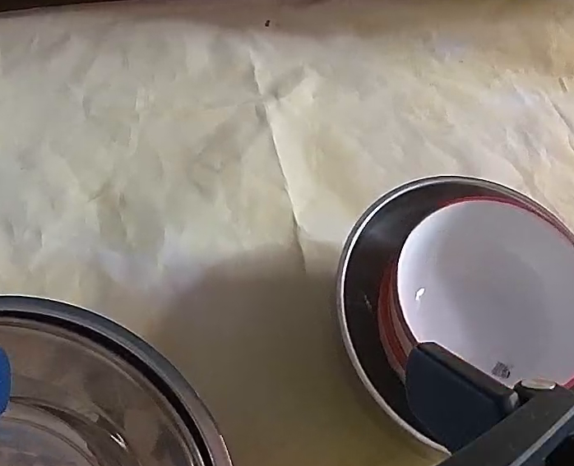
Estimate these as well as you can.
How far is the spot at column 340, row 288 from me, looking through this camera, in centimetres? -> roughly 22.4 centimetres
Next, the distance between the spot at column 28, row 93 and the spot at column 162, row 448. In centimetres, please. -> roughly 20.7 centimetres
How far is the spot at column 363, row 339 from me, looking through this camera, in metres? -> roughly 0.213 metres
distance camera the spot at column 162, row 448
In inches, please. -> roughly 8.0 inches
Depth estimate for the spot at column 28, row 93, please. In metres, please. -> roughly 0.307 metres
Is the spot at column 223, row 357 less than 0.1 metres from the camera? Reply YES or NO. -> NO
